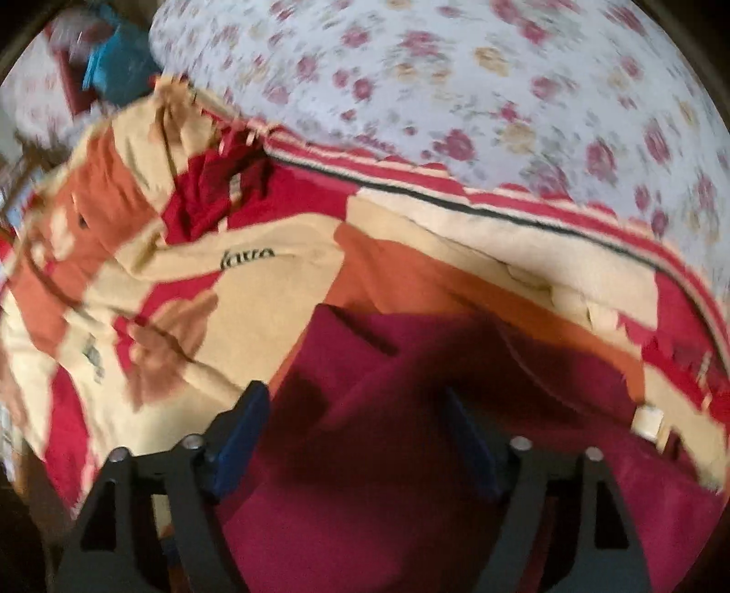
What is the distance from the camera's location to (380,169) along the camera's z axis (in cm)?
21.2

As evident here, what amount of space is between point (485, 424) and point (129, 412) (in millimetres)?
235

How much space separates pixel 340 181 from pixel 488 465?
0.23 m

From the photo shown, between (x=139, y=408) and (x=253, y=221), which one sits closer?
(x=139, y=408)

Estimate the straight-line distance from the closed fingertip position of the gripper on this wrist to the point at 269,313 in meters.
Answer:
0.08

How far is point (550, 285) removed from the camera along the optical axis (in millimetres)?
161

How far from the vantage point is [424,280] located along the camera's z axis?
0.573ft

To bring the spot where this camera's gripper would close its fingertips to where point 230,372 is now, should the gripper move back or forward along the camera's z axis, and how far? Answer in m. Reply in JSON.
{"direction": "forward", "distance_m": 0.026}

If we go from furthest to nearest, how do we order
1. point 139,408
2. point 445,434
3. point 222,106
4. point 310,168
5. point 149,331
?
1. point 222,106
2. point 310,168
3. point 149,331
4. point 139,408
5. point 445,434

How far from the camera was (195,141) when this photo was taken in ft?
0.78

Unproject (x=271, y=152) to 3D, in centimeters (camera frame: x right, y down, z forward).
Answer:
(-7.7, -15.0, 22.5)

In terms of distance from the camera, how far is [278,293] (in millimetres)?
181

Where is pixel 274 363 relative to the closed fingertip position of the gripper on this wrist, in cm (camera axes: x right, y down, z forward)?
(-4.7, -0.6, 2.8)

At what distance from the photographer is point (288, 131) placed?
229 millimetres

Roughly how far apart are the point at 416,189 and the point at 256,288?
5.52 inches

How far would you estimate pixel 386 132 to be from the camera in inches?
7.75

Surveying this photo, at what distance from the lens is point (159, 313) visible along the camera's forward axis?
0.672ft

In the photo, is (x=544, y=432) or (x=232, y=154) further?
(x=232, y=154)

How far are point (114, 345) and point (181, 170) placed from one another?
0.20m

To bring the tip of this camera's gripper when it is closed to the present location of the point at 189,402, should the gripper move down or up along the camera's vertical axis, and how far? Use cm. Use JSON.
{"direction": "down", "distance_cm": 2.1}

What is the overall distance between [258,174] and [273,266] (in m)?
0.12

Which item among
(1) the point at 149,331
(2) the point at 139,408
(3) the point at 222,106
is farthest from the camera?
(3) the point at 222,106

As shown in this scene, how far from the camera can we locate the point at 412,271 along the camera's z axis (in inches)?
7.04

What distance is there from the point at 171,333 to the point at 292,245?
11.6 centimetres

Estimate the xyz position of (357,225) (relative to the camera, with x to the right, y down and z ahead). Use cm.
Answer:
(0.3, -6.5, 20.2)

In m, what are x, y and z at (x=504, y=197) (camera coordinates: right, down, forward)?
(0.111, -0.084, 0.171)

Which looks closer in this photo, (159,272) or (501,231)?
(501,231)
